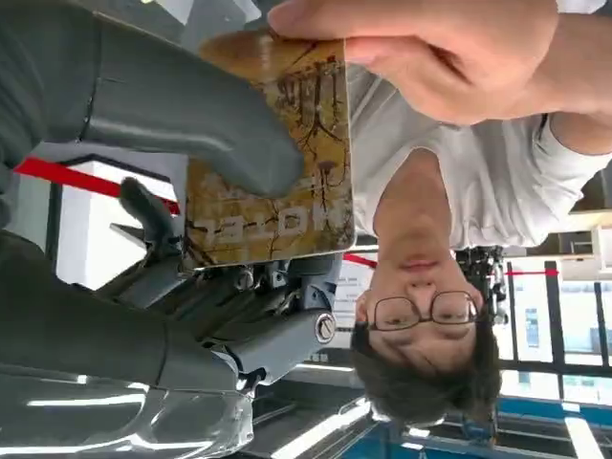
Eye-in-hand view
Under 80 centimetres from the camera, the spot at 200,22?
No
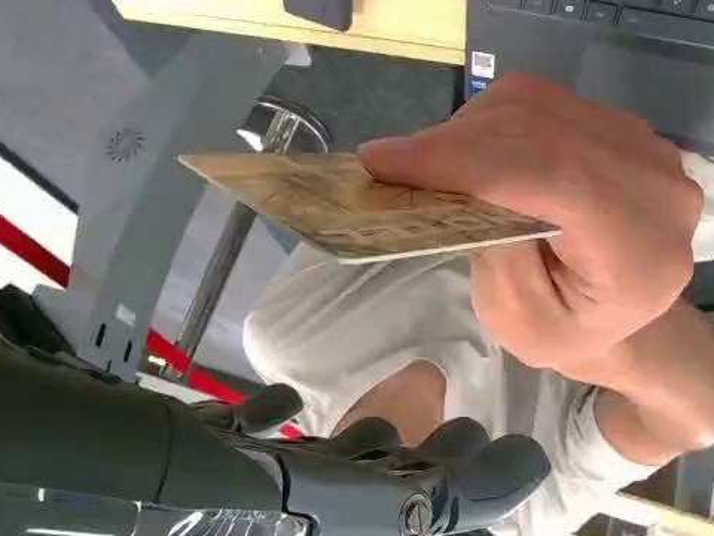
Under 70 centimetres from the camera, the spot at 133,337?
No
